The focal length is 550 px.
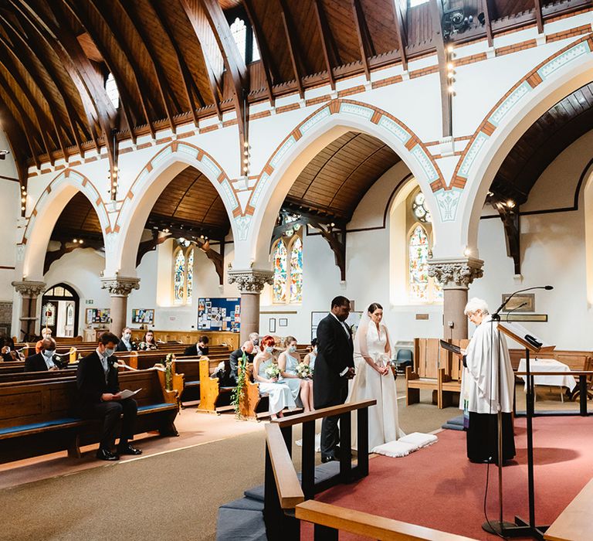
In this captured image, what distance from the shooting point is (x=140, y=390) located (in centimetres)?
702

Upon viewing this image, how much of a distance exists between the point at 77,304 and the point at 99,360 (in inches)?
615

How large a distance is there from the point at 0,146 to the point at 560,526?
19052mm

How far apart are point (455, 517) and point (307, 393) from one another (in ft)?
14.1

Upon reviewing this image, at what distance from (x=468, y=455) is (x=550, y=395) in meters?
7.08

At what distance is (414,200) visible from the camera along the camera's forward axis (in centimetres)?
1608

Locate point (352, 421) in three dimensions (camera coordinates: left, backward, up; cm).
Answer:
(-77, -763, -208)

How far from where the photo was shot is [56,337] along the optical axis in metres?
19.4

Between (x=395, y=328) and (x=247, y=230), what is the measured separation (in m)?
5.94

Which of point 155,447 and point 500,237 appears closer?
point 155,447

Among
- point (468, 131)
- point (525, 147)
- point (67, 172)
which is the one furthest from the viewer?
point (67, 172)

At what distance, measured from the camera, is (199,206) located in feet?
59.8

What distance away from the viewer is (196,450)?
6.16m

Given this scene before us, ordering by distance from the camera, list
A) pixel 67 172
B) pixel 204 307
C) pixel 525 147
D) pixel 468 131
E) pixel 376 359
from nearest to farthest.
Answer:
pixel 376 359 → pixel 468 131 → pixel 525 147 → pixel 67 172 → pixel 204 307

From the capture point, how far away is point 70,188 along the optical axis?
15.8 m

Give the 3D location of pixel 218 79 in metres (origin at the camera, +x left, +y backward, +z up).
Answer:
(1.72, -12.16, 4.18)

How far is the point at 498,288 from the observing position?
45.9 ft

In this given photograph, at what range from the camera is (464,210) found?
29.7 feet

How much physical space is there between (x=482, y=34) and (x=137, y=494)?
27.6ft

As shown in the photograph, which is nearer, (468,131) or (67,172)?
(468,131)

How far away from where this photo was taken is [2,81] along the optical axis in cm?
1571

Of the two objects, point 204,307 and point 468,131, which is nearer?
point 468,131

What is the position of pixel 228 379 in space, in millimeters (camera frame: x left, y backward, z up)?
(1132, -9281, -1831)
